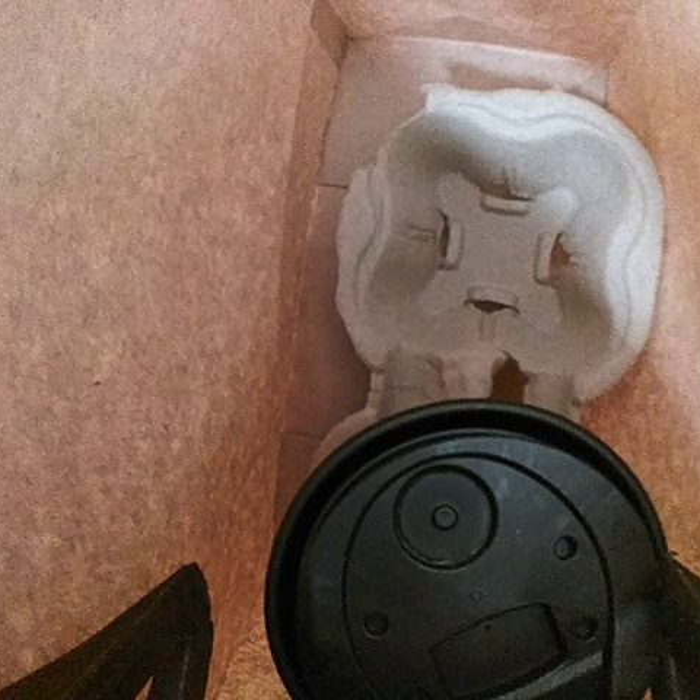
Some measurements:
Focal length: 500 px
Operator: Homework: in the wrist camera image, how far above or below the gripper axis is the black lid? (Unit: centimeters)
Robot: 1cm up.
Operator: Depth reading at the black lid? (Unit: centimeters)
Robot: 9cm.
